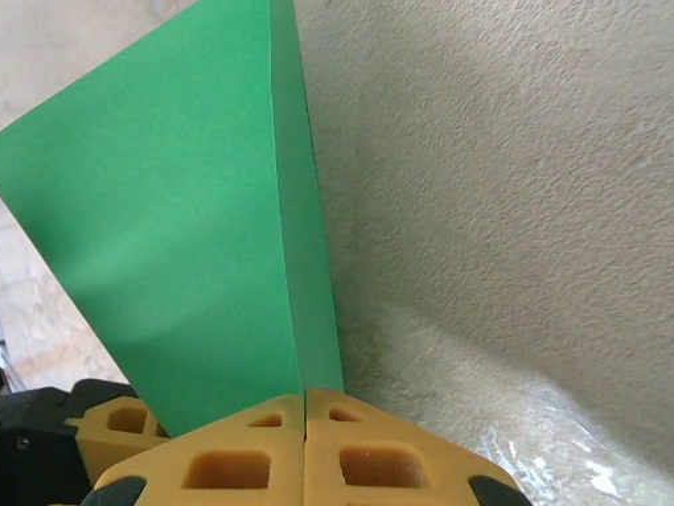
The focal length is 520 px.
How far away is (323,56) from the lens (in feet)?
0.366

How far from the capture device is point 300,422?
7.9cm

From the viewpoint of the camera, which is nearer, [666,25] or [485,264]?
[666,25]

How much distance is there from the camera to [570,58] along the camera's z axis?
77mm

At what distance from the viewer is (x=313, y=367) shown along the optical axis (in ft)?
0.339

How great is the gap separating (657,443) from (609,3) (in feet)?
0.218

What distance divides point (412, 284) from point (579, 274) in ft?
0.114

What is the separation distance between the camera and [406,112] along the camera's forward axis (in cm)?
10.0

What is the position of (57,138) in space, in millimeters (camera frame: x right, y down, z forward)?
(-61, -25, 108)

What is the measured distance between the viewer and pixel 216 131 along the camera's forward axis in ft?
0.333

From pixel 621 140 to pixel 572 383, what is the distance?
4.2 centimetres

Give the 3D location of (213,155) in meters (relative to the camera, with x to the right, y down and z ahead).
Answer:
(-0.025, -0.020, 0.103)

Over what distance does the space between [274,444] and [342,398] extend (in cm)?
1.8

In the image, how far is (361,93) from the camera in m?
0.107

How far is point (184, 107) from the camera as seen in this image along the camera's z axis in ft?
0.334

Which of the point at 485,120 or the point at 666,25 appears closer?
the point at 666,25

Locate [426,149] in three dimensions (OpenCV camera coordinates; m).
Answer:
(0.017, -0.020, 0.100)

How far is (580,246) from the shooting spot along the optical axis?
0.084 m

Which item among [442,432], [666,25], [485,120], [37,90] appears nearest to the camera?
[666,25]

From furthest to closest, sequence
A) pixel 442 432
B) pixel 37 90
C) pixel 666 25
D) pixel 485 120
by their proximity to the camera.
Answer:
pixel 37 90, pixel 442 432, pixel 485 120, pixel 666 25

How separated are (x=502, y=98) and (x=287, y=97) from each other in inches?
1.43
